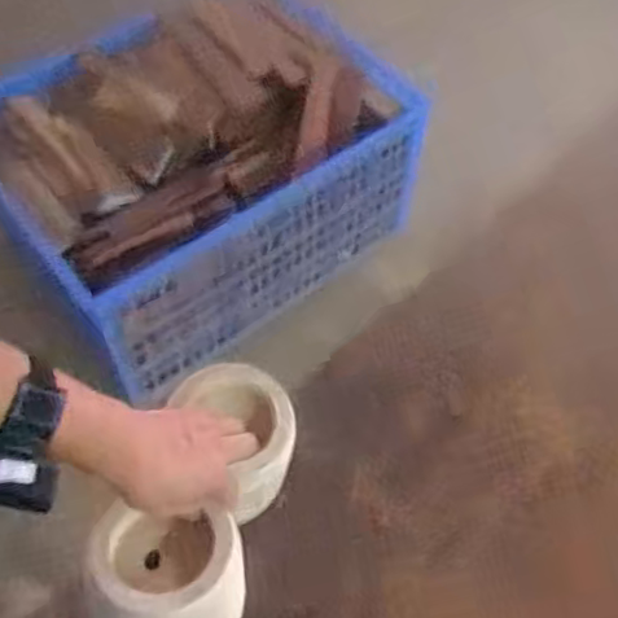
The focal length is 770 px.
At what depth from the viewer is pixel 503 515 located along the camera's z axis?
58.84 inches

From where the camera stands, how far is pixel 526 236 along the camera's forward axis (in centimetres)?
177.0

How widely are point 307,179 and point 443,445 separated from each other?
0.592 m

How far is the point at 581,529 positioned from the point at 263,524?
0.596m

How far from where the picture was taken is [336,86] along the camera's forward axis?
1.574m

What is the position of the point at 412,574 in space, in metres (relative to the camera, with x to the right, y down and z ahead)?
(0.193, 0.488, 1.456)

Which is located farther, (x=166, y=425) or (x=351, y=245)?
(x=351, y=245)

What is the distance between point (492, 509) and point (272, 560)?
42.6cm

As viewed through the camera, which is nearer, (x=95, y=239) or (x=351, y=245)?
(x=95, y=239)

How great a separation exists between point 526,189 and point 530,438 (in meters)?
0.660

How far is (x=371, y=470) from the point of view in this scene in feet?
5.042

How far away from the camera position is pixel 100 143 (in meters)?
1.466

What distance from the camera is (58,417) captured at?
1.915 feet

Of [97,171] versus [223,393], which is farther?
[97,171]

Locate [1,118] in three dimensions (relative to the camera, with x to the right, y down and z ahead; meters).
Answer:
(-0.574, -0.358, 1.465)

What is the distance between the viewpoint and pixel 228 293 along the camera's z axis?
1.498 metres

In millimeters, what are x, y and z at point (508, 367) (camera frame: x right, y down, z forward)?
(421, 122, 1618)

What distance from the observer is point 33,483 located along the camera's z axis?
1.824 feet

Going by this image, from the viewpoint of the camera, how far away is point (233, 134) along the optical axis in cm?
150.5

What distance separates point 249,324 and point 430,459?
1.499 feet

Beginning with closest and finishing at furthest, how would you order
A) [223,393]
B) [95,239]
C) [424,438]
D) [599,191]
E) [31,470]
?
[31,470]
[223,393]
[95,239]
[424,438]
[599,191]

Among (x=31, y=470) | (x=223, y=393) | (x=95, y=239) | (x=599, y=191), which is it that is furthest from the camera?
(x=599, y=191)

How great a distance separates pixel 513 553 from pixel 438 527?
0.148 metres
